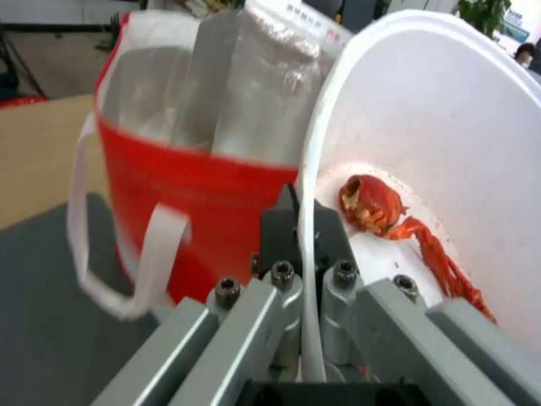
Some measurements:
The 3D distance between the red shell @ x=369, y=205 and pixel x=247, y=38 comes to 31 centimeters.
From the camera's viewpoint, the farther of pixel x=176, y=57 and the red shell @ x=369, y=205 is pixel x=176, y=57.
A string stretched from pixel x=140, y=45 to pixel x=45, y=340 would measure 30 centimeters.
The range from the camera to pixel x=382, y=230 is 21 centimeters.
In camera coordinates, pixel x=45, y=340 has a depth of 34 centimeters.
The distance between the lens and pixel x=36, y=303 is 37 centimeters.
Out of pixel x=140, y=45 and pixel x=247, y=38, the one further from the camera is pixel x=247, y=38.
